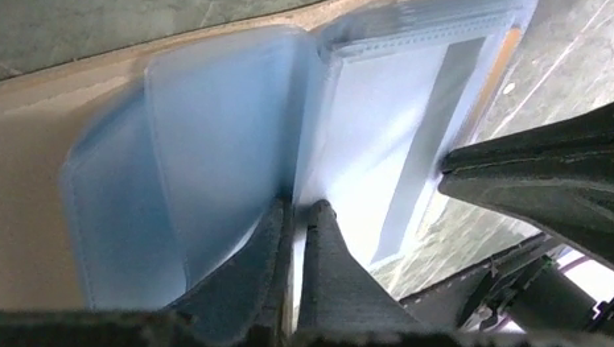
Checking pixel (260, 321) against pixel (340, 90), the one with less depth is pixel (260, 321).
From where the picture was taken, pixel (383, 9) is about 128mm away.
Between pixel (351, 176) and pixel (185, 27), the distance is 62mm.
From the lens, pixel (510, 224) is about 388mm away.
Seen from the camera, of pixel (351, 176) and pixel (246, 9) the further one is pixel (351, 176).
Pixel (185, 27) appears at a camera distance of 102mm.
The Euclidean distance from pixel (340, 90) to pixel (260, 321) measures 62mm.
